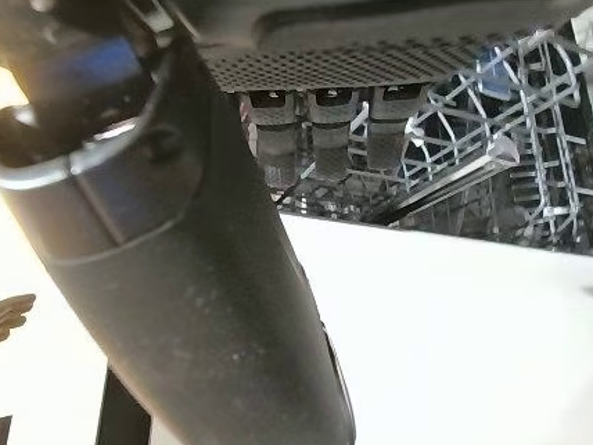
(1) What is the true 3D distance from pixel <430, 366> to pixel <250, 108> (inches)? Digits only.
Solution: 11.7
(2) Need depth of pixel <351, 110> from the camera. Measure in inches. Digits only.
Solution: 5.7
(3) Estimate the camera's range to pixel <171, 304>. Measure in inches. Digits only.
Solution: 2.3
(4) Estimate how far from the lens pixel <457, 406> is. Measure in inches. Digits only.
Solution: 13.5
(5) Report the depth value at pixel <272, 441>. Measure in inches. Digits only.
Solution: 3.1
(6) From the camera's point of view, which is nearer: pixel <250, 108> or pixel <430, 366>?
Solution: pixel <250, 108>
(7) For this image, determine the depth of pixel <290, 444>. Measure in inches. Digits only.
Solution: 3.2
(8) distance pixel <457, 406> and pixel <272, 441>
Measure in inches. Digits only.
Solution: 12.6
